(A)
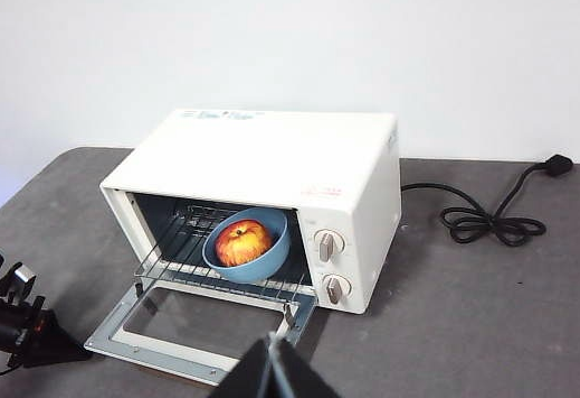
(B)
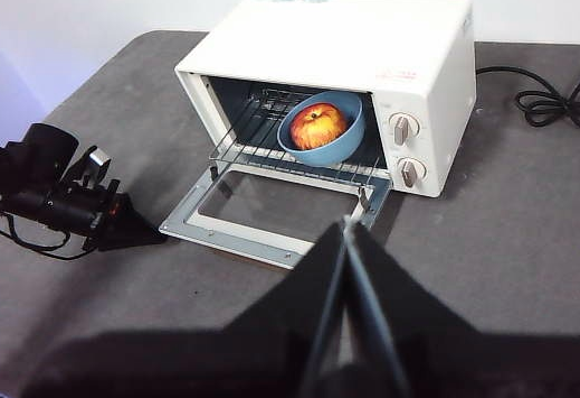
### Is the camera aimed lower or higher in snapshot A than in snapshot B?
Higher.

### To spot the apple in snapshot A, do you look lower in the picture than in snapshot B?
Yes.

